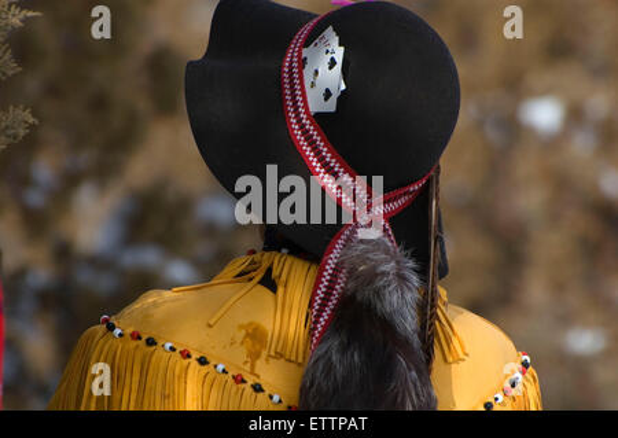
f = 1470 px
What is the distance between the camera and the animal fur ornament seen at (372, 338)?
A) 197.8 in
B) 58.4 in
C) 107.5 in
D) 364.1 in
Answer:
B) 58.4 in
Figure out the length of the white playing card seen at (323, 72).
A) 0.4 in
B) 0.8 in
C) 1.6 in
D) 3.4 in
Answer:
D) 3.4 in
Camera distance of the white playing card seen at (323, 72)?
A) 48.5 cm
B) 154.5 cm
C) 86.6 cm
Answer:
B) 154.5 cm
